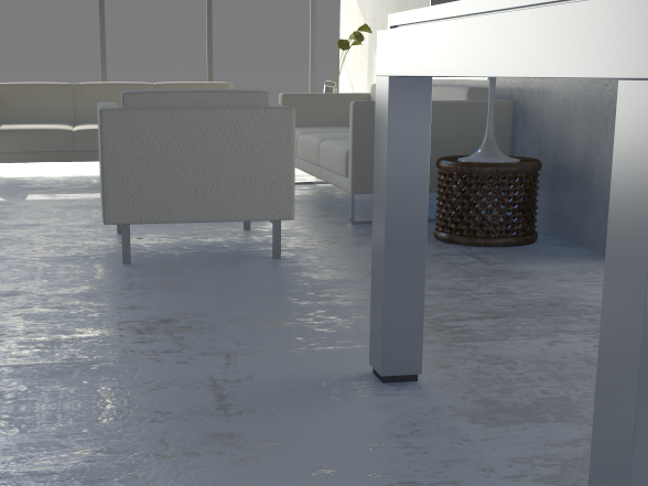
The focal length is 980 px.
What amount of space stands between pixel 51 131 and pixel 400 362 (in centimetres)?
451

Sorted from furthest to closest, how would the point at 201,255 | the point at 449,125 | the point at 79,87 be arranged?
1. the point at 79,87
2. the point at 449,125
3. the point at 201,255

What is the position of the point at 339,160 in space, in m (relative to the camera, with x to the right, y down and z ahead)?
(0.08, -0.41, 4.86)

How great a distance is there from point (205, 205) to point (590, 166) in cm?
163

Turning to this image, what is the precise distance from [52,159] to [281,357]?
4.21 m

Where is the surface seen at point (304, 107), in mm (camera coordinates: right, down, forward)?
(-129, -882, 6415)

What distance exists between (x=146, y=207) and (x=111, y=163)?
0.21m

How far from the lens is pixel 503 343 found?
270 centimetres

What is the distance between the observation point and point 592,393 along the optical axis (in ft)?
7.50

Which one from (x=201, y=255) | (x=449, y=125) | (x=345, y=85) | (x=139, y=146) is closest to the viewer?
(x=139, y=146)

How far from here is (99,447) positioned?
1890mm

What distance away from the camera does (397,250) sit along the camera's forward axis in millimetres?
2277

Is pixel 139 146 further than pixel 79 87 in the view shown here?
No

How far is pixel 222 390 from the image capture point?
2.25 m

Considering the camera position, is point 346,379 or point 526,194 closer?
point 346,379

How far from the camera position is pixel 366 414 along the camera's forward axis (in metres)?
2.11

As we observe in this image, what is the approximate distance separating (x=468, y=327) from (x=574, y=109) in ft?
5.85

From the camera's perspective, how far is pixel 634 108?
4.04ft

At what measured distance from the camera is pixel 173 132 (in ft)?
12.1

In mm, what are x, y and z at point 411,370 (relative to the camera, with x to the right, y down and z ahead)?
(208, 305, 2336)

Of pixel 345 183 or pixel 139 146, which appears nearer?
pixel 139 146

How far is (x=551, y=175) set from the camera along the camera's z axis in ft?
14.8

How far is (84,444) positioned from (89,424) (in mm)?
111
